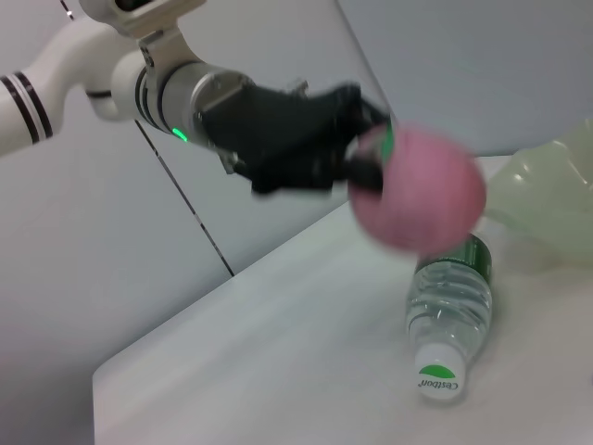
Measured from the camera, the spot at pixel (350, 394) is 43.2 centimetres away.
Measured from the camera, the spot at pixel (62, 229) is 76.3 centimetres away.
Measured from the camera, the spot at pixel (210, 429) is 48.8 centimetres away.
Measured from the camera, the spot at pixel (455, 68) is 73.4 centimetres away.
